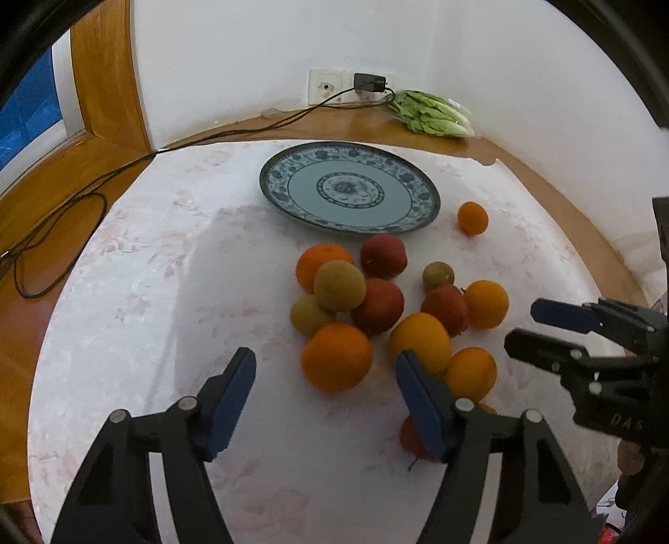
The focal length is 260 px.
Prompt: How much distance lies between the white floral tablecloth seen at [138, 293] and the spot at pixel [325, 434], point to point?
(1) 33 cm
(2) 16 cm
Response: 2

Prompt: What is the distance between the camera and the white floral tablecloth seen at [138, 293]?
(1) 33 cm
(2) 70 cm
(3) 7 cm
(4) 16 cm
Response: 4

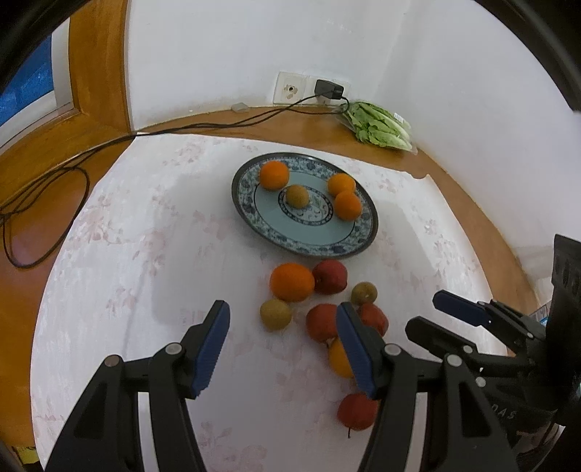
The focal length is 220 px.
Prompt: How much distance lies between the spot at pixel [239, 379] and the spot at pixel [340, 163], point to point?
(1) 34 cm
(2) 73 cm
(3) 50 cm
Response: 1

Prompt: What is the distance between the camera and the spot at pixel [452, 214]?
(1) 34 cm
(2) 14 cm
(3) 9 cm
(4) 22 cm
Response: 1

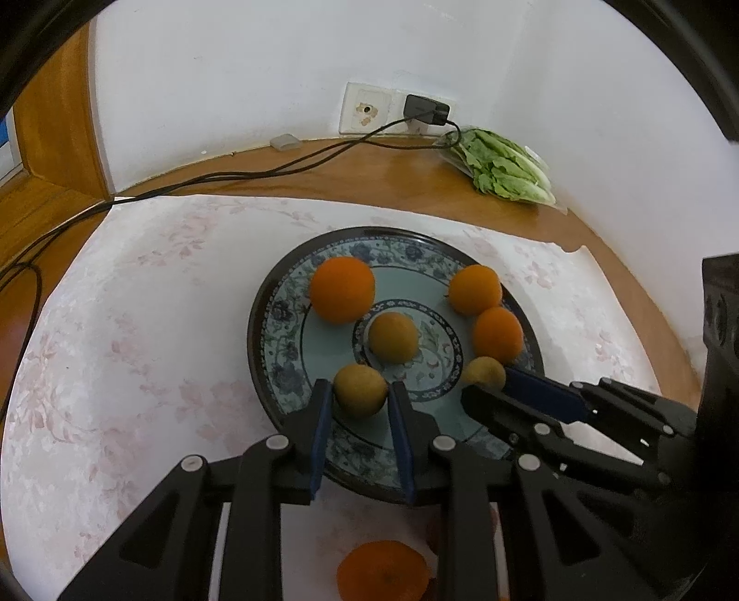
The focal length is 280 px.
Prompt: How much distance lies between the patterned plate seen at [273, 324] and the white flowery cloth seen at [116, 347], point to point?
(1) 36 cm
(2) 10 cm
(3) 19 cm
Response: 2

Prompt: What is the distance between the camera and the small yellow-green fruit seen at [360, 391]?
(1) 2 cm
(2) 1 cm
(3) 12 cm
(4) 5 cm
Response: 3

